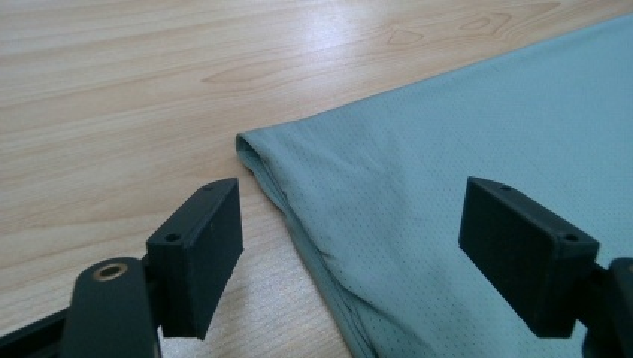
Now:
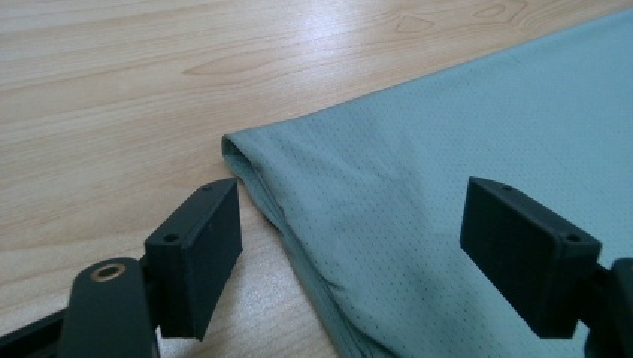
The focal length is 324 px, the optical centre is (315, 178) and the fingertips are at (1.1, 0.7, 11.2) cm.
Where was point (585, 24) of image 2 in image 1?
[564, 36]
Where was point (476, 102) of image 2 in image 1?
[458, 106]
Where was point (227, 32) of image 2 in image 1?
[239, 45]
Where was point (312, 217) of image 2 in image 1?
[310, 200]
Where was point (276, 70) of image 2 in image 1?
[282, 79]
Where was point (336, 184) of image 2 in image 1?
[331, 175]
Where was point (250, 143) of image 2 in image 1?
[259, 141]
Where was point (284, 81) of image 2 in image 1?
[288, 88]
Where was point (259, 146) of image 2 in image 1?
[267, 143]
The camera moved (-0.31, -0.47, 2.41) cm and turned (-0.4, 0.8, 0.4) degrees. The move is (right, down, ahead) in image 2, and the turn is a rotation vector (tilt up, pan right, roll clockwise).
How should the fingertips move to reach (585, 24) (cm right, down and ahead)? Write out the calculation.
Match in image 1: (564, 36)
Lens distortion: small
Corrected for the turn = (564, 36) rotated by (0.4, -0.8, -0.4) degrees = (557, 33)
Disparity in x = 557 − 585 = -28 px
Pixels from centre = 557 − 315 = 242 px
Depth = (focal length × move right − pixels from centre × move ahead) / disparity = (324 × (-0.31) − 242 × 2.41) / (-28) = (-100.44 − 583.22) / (-28) = -683.66 / (-28) = 24.4 cm
Right of the camera ≈ 20.6 cm
Down from the camera ≈ -11.7 cm
From the fingertips = (right, down, depth) − fingertips = (20.6, -11.7, 24.4) − (1.1, 0.7, 11.2) = (19.5, -12.4, 13.2) cm
Would the fingertips close on that exact spot? no
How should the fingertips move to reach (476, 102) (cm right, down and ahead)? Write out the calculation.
Match in image 1: (458, 106)
Lens distortion: small
Corrected for the turn = (458, 106) rotated by (0.4, -0.8, -0.4) degrees = (452, 103)
Disparity in x = 452 − 476 = -24 px
Pixels from centre = 452 − 315 = 137 px
Depth = (focal length × move right − pixels from centre × move ahead) / disparity = (324 × (-0.31) − 137 × 2.41) / (-24) = (-100.44 − 330.17) / (-24) = -430.61 / (-24) = 17.9 cm
Right of the camera = (x − centre x) × depth / focal length = (476 − 315) × 17.9 / 324 = 8.9 cm
Down from the camera = (y − centre y) × depth / focal length = (102 − 178) × 17.9 / 324 = -4.2 cm
From the fingertips = (right, down, depth) − fingertips = (8.9, -4.2, 17.9) − (1.1, 0.7, 11.2) = (7.8, -4.9, 6.7) cm
Would the fingertips close on that exact spot? no
